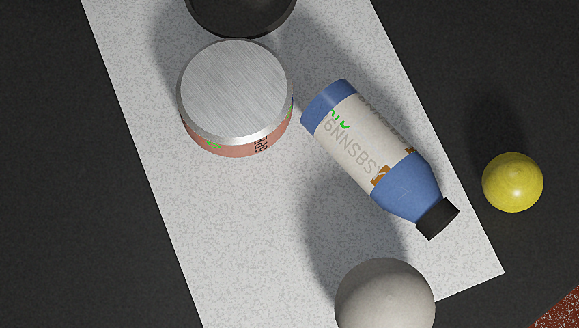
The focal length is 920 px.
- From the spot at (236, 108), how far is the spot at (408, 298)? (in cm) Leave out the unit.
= 18.5
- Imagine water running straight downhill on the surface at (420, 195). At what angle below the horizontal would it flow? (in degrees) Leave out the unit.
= 23
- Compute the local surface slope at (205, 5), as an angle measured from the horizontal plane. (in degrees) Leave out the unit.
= 0
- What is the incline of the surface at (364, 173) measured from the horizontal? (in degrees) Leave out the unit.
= 56
